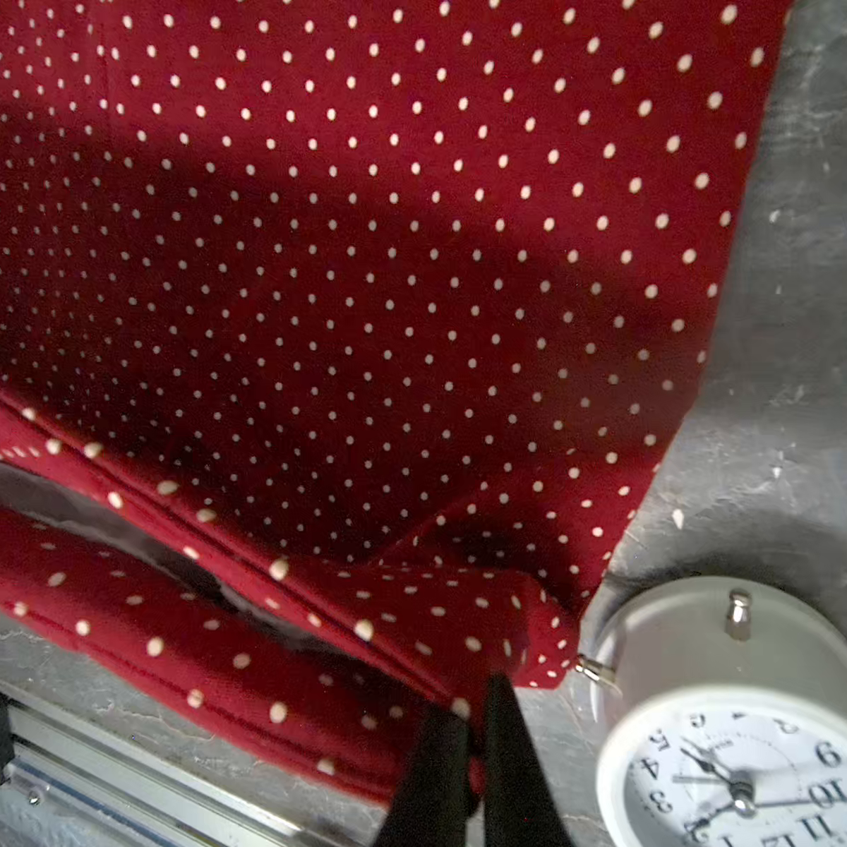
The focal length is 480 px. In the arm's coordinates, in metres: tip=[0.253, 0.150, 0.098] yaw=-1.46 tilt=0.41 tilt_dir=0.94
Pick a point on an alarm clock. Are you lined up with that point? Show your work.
Alarm clock: pixel (705, 653)
Spot straight below the gripper: (482, 694)
Gap right in the image ≈ 0.048 m
Gap up in the image ≈ -0.017 m (as if seen from straight overhead; perspective puts the point's pixel above the landing spot)
Image right, in the arm's axes = (cos(yaw), sin(yaw)) = (cos(-1.46), sin(-1.46)) = (0.111, -0.994)
Image up, in the arm's axes = (-sin(yaw), cos(yaw)) = (0.994, 0.111)
Move = gap right × image right + gap up × image up = 0.048 × (0.111, -0.994) + (-0.017) × (0.994, 0.111) = (-0.012, -0.050) m
Target = tip + move = (0.253, 0.150) + (-0.012, -0.050) = (0.241, 0.100) m
Distance to move = √((-0.012)² + (-0.050)²) = 0.051 m
Lined up (within 0.02 m)? 0.051 ≥ 0.02, so no
